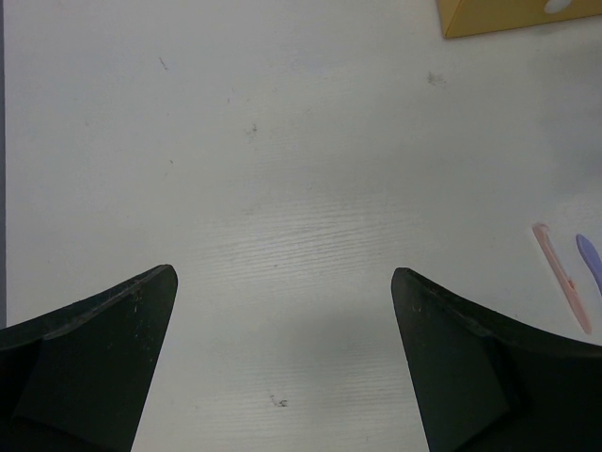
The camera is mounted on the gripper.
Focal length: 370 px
Operator: With the camera's rightward direction counted as positive, is the sideways correction the gripper needs to line up with the stick at pixel (562, 277) positive or negative?
[A] positive [B] negative
Robot: A
Operator: With the camera's rightward direction counted as positive, is the sideways correction the gripper needs to line up with the stick at pixel (562, 277) negative or positive?
[A] positive [B] negative
Robot: A
Operator: The box at pixel (508, 17) should sit in the middle of the final image. Adding canvas is not allowed, only trimming: which side, right or left?
[A] left [B] right
Robot: A
Operator: Would the box at pixel (508, 17) survive a crop that discards the right half of the image?
[A] yes [B] no
Robot: B
